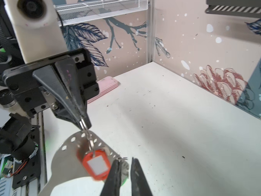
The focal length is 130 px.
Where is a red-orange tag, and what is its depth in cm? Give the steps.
Position in the image: (95, 165)
Endpoints: (86, 170), (109, 160)
Apparent size = sqrt((109 - 86)**2 + (170 - 160)**2) = 25 px
Physical size ~ 2.4 cm
Distance = focal length * physical size / apparent size = 130 * 2.4 / 25 = 12.5 cm
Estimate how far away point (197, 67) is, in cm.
66.6
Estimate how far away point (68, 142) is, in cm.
12.5
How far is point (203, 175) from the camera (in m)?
0.355
